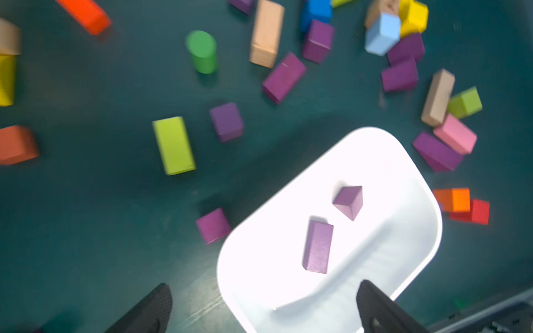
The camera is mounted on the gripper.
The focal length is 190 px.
For the fingers to line up with the purple cube at (287, 73), the hand should shift 32 mm to the right.
The estimated depth of the purple cube at (287, 73) from the camera is 245 mm.
Lining up the fingers on the small dark purple matte brick at (409, 46) means moving them 214 mm to the right and 127 mm up.
Along the camera's viewing axis, the small dark purple matte brick at (409, 46) is 271 mm out.
